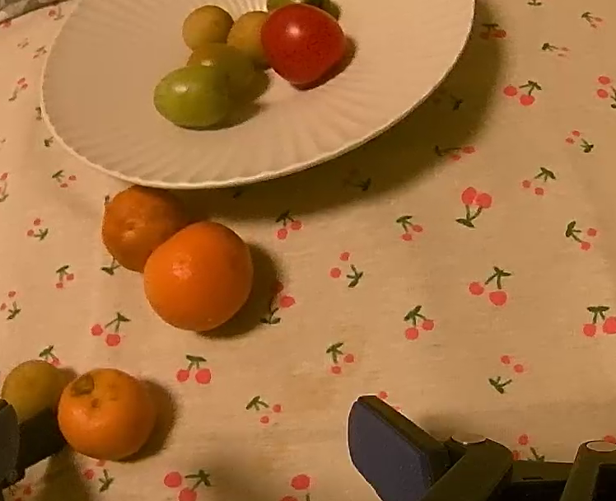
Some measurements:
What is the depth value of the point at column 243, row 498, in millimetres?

Estimated at 199 millimetres.

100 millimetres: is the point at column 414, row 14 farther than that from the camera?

Yes

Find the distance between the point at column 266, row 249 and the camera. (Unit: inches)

The camera is 9.8 inches from the point at column 266, row 249.

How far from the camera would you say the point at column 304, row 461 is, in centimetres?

About 20.2 centimetres from the camera.

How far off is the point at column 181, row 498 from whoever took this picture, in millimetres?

Its depth is about 203 millimetres.

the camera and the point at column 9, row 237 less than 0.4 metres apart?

Yes

